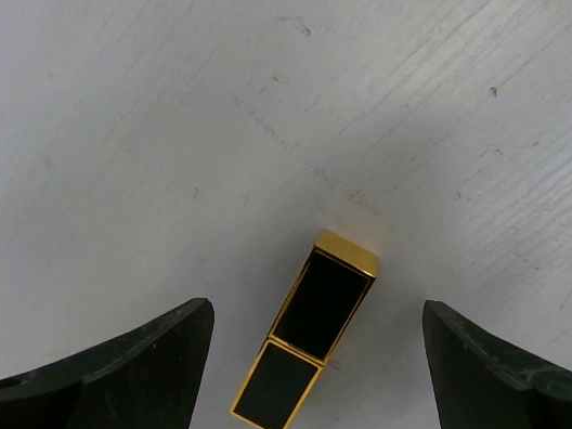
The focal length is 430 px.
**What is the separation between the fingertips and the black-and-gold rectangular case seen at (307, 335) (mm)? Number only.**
10

